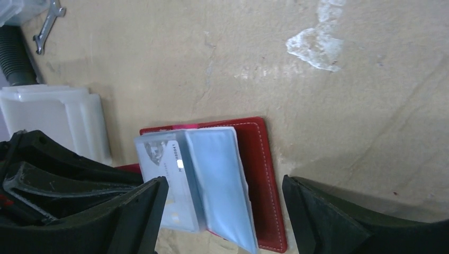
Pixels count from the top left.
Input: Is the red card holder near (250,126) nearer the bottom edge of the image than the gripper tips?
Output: no
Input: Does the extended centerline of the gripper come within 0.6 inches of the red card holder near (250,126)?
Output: no
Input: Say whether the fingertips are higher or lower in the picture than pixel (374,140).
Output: lower
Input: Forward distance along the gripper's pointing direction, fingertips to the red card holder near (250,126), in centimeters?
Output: approx. 3.6 centimeters
